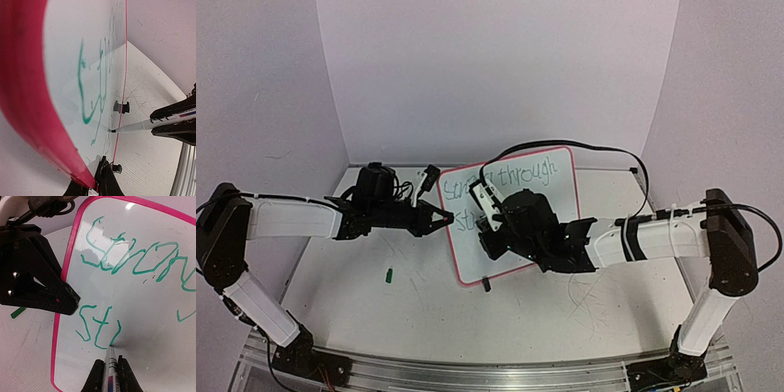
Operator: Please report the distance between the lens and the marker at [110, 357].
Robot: 9.8 cm
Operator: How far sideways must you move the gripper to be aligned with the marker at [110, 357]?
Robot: 0.2 cm to the left
